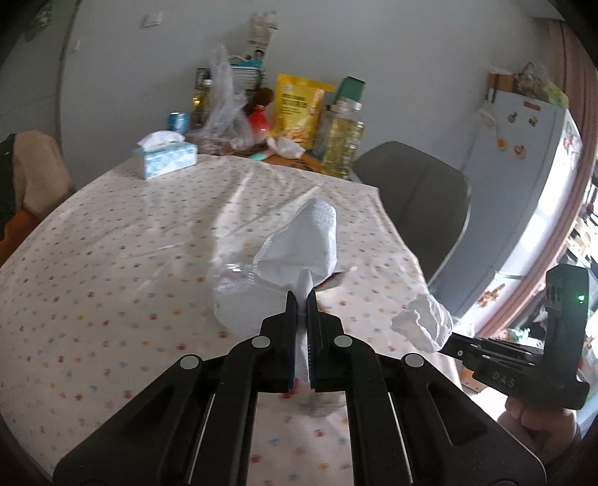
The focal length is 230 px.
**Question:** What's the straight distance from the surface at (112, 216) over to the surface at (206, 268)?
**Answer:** I'd say 0.213 meters.

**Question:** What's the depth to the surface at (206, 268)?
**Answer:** About 0.254 meters.

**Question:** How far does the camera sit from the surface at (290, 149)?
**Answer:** 0.743 meters, roughly.

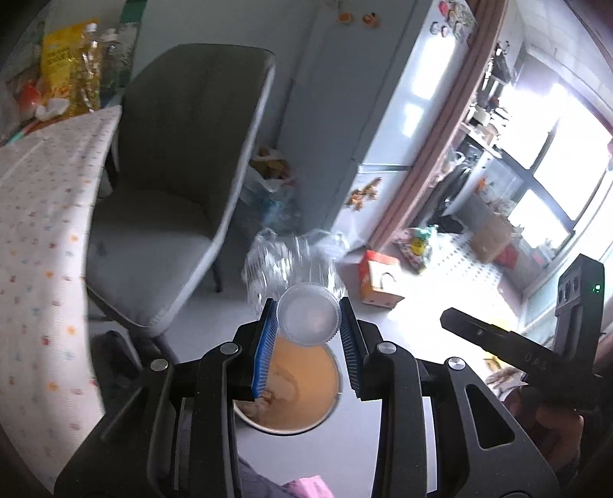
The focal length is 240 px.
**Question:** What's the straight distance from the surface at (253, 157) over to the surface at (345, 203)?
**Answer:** I'd say 0.474 meters.

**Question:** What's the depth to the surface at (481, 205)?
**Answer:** About 2.091 meters.

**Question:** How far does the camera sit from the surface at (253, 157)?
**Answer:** 1.014 meters, roughly.

